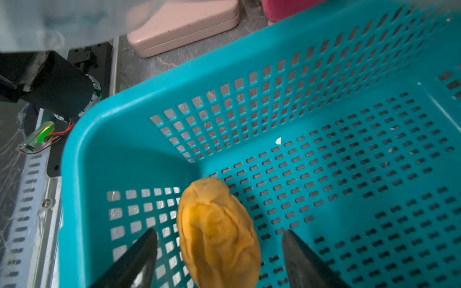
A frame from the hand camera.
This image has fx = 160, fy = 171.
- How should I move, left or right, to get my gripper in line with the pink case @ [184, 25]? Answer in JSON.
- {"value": "left"}
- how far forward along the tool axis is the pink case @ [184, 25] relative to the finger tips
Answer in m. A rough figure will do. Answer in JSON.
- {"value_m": 0.20}
